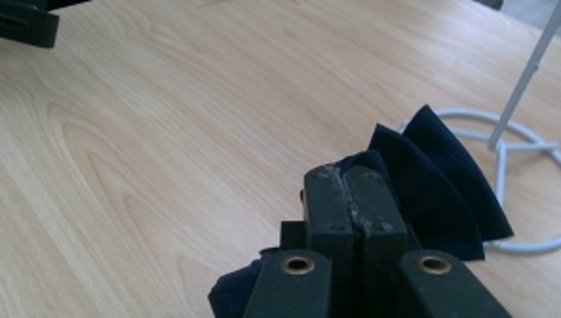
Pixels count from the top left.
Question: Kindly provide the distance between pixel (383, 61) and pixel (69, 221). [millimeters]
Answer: 290 mm

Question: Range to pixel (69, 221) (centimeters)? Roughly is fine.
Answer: 25 cm

